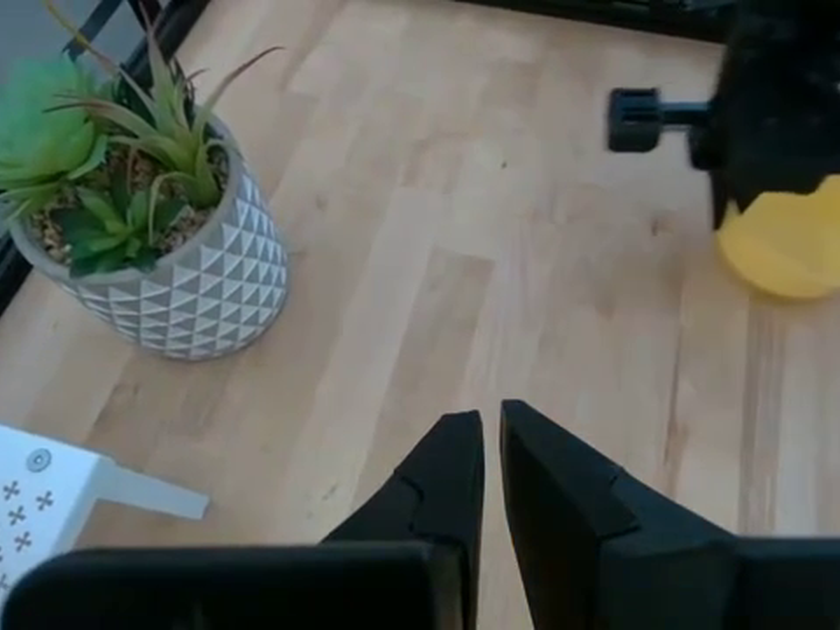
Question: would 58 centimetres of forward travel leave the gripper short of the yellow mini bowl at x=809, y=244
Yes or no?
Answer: No.

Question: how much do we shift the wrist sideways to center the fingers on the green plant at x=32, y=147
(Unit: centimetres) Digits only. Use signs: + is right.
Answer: -21.1

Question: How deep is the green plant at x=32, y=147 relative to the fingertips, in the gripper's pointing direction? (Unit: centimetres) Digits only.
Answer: 19.7

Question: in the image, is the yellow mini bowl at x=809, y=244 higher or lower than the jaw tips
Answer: Higher.

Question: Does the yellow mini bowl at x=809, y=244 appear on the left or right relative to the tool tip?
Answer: right

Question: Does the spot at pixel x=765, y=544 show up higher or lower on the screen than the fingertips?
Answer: Lower.

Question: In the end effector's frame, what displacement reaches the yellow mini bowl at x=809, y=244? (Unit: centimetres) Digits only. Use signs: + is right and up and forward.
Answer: 27.3, -3.4, 32.2

